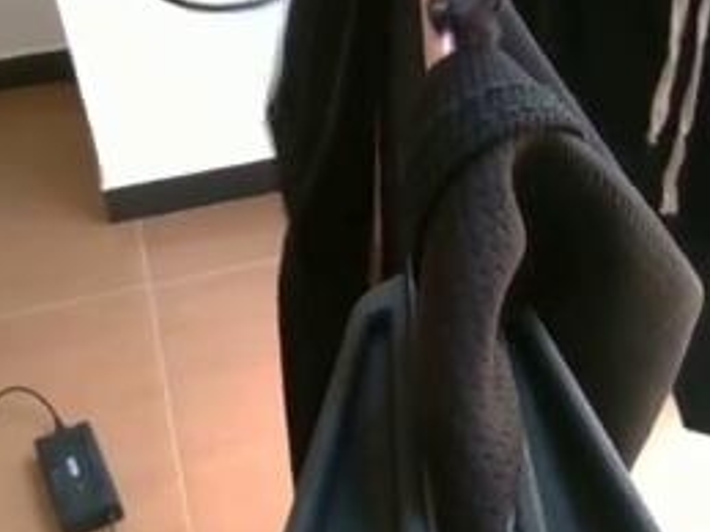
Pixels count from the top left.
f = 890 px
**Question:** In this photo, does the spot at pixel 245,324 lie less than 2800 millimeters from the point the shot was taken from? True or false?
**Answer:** True.

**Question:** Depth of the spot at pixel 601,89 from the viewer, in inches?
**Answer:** The spot at pixel 601,89 lies at roughly 24.7 inches from the camera.

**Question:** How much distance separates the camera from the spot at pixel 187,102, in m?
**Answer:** From where the picture was taken, the spot at pixel 187,102 is about 2.070 meters away.

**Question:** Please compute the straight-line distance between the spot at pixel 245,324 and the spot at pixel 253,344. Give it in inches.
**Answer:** Straight-line distance, the spot at pixel 245,324 to the spot at pixel 253,344: 2.5 inches.

